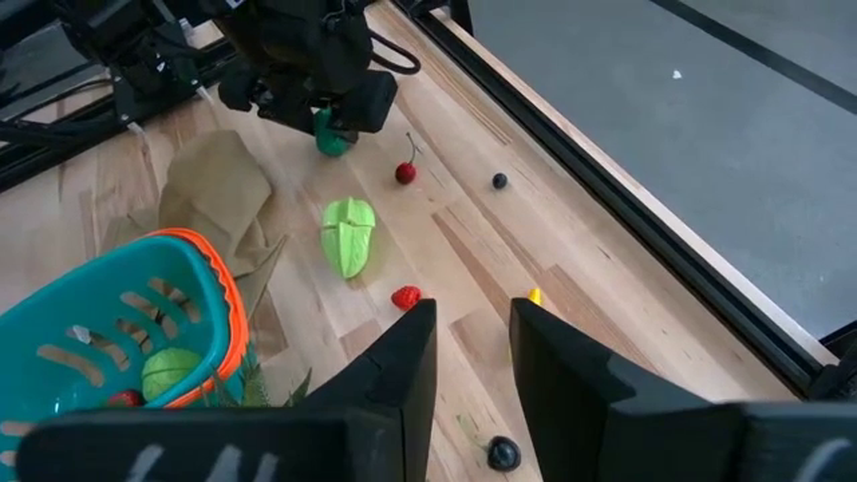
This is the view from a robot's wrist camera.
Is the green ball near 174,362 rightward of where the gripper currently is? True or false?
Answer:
False.
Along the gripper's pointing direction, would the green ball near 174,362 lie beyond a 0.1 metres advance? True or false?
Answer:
True.
